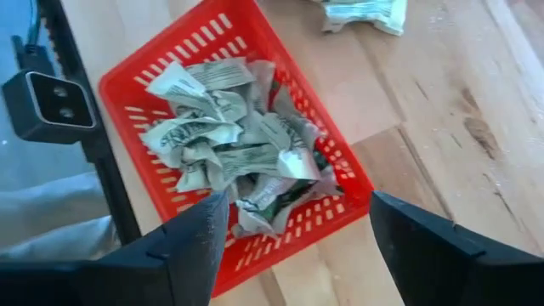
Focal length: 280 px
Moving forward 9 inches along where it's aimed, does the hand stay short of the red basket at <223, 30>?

no

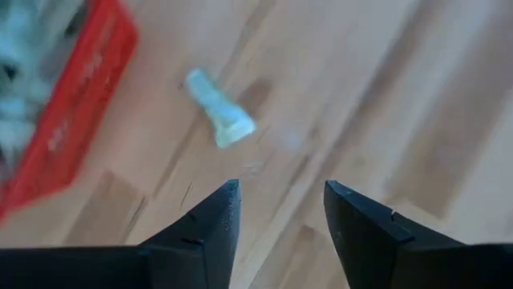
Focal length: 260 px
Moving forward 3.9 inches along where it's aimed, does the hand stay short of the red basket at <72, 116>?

no

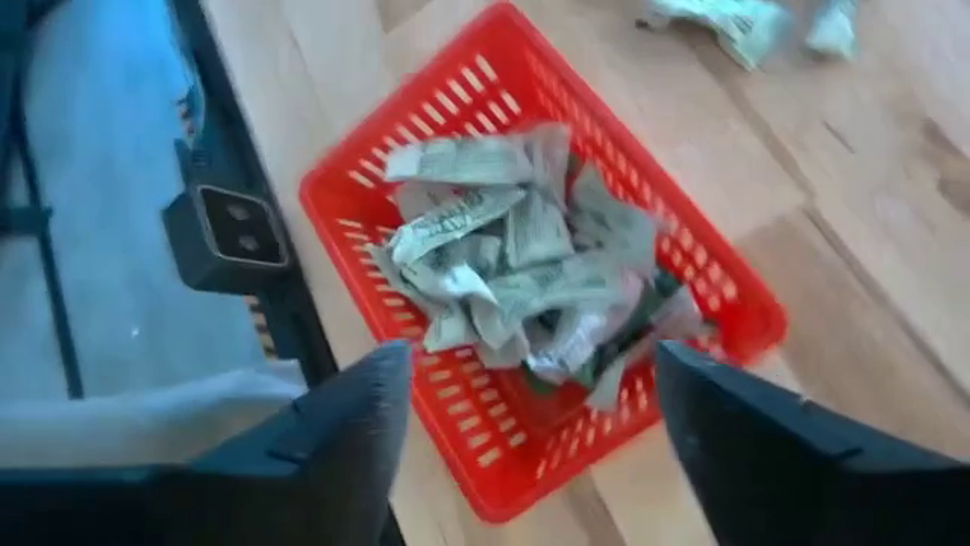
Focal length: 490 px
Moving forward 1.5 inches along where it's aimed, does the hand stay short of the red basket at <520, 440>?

yes

